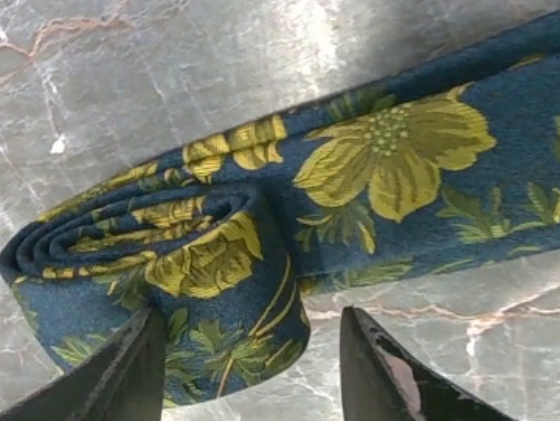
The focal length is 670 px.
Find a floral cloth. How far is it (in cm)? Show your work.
Position in the image: (447, 170)
Endpoints: (446, 56), (520, 256)
Apparent size = sqrt((520 - 446)^2 + (256 - 56)^2) = 213 px
True size: about 4.7 cm
Depth = focal length * true size / apparent size = 670 * 4.7 / 213 = 14.8 cm
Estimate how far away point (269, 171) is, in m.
0.156
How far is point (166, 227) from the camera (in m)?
0.158
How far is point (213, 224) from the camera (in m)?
0.148
